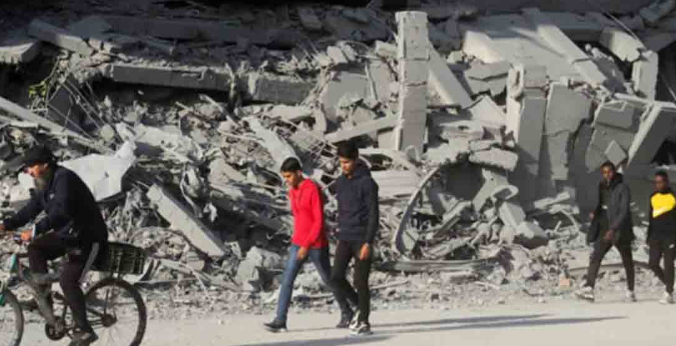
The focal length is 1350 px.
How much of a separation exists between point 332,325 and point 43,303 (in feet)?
11.9

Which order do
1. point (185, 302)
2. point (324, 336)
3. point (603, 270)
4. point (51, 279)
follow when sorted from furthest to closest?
1. point (603, 270)
2. point (185, 302)
3. point (324, 336)
4. point (51, 279)

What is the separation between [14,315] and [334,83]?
1044 cm

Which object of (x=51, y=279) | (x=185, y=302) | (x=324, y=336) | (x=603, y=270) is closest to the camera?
(x=51, y=279)

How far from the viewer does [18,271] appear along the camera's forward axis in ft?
30.4

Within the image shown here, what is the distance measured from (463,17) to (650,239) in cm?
812

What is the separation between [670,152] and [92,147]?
433 inches

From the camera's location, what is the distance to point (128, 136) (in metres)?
16.5

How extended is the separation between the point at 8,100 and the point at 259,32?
4967 mm

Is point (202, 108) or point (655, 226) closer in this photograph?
point (655, 226)

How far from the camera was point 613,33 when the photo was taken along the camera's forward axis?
23.2 m

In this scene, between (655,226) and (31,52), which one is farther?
(31,52)

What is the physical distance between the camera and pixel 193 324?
12.4 m

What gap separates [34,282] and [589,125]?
11.7 m

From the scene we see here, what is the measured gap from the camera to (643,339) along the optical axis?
1217cm

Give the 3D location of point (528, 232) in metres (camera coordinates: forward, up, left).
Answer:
(17.23, -0.75, -2.41)

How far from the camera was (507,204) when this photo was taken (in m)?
17.7

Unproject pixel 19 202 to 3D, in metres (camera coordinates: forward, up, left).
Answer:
(14.60, -0.32, 3.47)

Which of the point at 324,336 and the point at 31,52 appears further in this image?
the point at 31,52

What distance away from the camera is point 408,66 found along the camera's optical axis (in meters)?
17.8

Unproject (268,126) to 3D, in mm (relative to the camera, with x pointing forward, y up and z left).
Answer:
(18291, 623, 941)

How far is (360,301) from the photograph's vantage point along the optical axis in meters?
11.4

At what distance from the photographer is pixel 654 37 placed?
24386 mm
